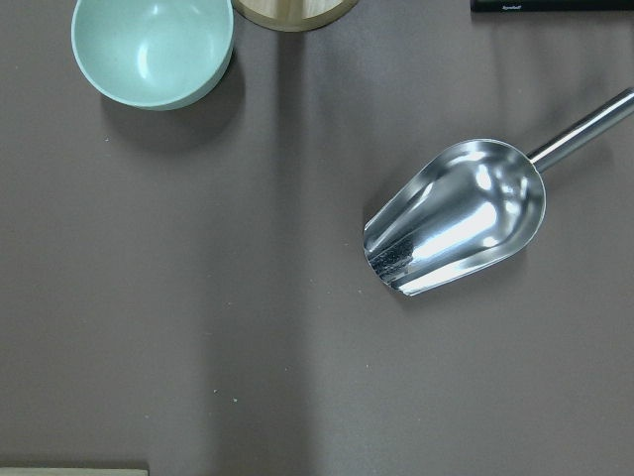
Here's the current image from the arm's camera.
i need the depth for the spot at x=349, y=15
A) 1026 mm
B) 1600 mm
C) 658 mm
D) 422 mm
D
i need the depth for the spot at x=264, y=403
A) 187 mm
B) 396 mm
B
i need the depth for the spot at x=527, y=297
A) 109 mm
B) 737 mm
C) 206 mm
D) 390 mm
D
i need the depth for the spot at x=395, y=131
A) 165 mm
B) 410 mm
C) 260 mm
B
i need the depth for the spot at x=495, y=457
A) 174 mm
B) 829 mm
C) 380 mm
C
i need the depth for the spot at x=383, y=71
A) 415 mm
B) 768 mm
A
